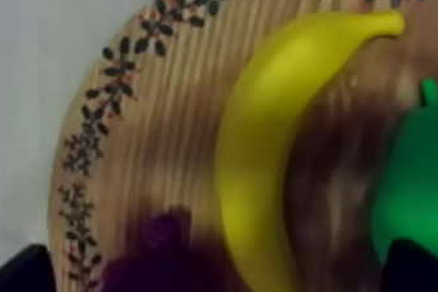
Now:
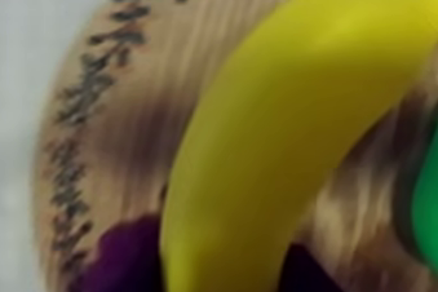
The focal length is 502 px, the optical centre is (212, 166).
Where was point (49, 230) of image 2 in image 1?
[65, 264]
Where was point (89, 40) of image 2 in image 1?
[88, 94]
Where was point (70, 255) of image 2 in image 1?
[84, 285]
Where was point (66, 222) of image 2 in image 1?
[79, 256]
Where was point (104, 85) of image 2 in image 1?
[102, 133]
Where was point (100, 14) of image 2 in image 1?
[95, 70]
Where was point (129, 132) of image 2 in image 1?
[127, 171]
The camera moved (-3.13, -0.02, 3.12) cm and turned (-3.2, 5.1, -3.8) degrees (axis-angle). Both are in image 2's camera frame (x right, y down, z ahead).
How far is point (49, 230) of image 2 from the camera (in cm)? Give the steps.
Same point in image 1: (65, 264)
Lens distortion: too large to triangulate
Depth ≈ 25.4 cm
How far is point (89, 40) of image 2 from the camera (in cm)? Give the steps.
Same point in image 1: (88, 94)
Lens distortion: too large to triangulate
Depth ≈ 22.8 cm
